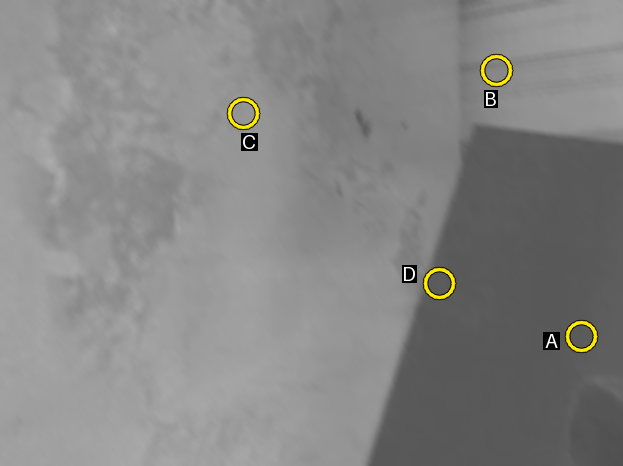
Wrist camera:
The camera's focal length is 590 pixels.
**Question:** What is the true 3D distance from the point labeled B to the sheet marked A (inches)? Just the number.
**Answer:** 23.9

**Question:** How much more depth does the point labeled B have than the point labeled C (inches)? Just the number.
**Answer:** 18.6

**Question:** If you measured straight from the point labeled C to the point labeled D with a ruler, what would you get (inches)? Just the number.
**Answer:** 5.5

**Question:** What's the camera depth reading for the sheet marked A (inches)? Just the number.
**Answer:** 10.5

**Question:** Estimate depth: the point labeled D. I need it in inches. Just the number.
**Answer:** 11.4

